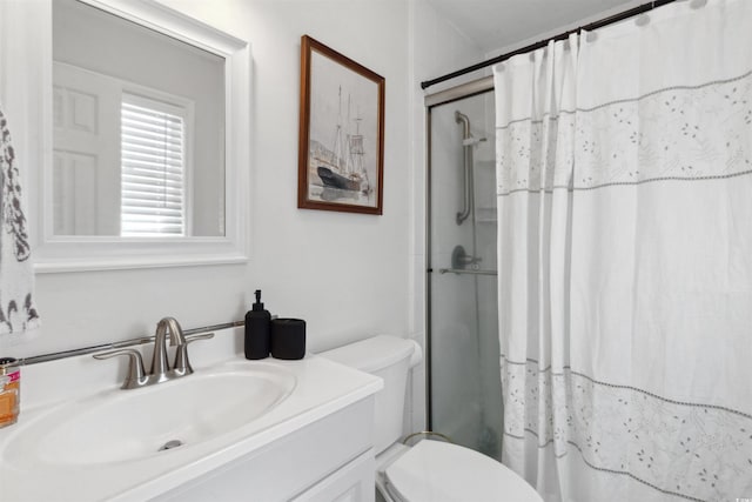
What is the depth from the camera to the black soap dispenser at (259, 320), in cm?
100.0
